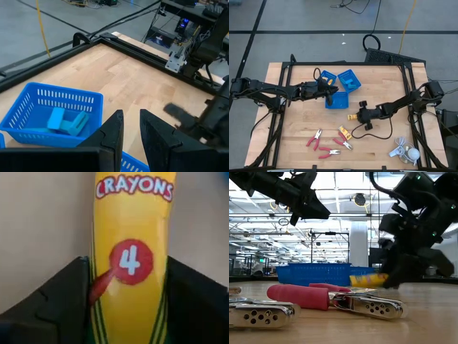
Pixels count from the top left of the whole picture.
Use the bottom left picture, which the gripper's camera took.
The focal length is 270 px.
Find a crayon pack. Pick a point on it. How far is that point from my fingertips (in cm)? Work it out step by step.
Where the fingertips would meet: pixel (125, 265), depth: about 10.9 cm
Crayon pack: pixel (133, 235), depth: about 9.0 cm
Ahead = object depth - fingertip depth = 9.0 - 10.9 = -1.9 cm
Right of the fingertips: about 0.1 cm
Down from the fingertips: about -1.3 cm
Total distance = sqrt(ahead^2 + right^2 + down^2) = sqrt((-1.9)^2 + 0.1^2 + (-1.3)^2) = 2.3 cm
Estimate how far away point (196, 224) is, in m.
0.145
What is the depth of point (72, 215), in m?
0.124
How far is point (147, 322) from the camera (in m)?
0.086
